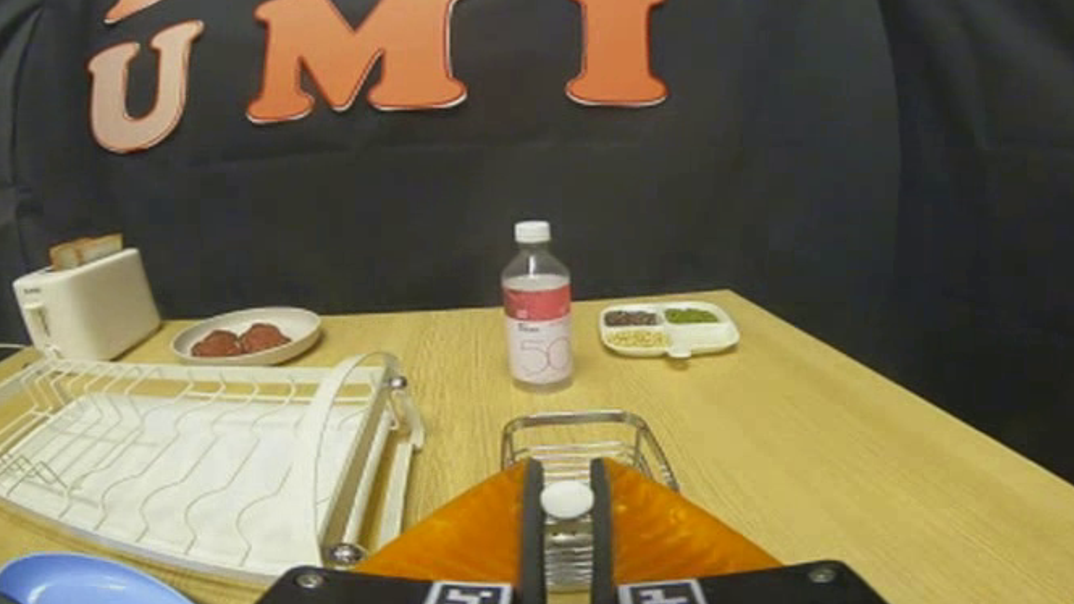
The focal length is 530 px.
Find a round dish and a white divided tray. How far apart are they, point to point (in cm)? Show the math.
Round dish: pixel (246, 335), depth ≈ 58.3 cm
White divided tray: pixel (667, 327), depth ≈ 59.6 cm
Difference in the image plane ≈ 51.6 cm
Depth difference = 59.6 - 58.3 = 1.3 cm
Distance = √(difference in the image plane² + depth difference²) = √(51.6² + 1.3²) = 51.6 cm
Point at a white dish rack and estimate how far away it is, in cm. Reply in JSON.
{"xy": [165, 448], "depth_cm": 33.5}
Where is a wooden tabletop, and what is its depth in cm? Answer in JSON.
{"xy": [876, 457], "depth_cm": 33.5}
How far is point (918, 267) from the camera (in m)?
0.782
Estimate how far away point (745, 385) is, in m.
0.485
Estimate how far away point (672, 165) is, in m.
0.769
